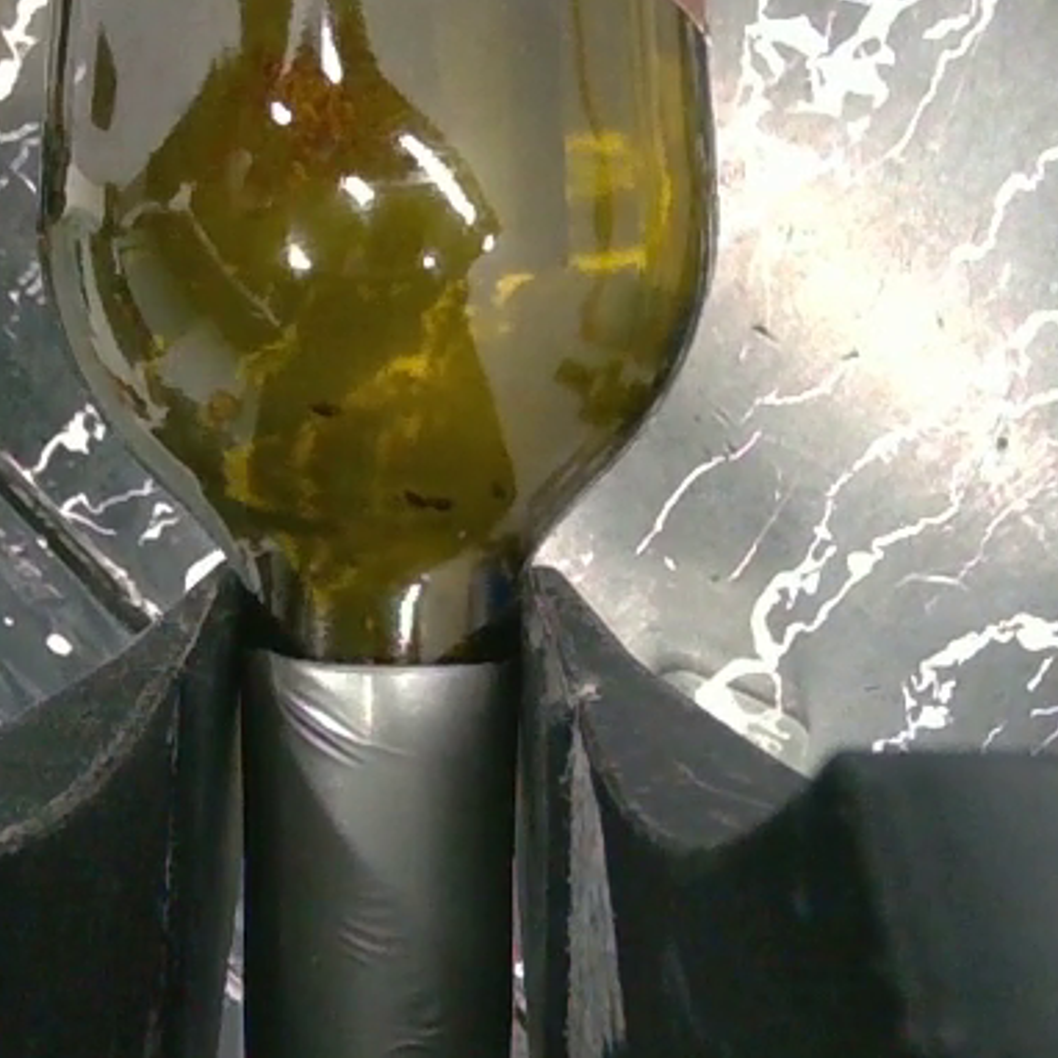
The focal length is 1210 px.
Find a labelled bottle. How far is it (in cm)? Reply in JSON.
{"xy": [383, 137], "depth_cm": 10.2}
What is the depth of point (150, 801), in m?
0.086
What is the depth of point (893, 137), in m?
0.352
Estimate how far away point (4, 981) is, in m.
0.057
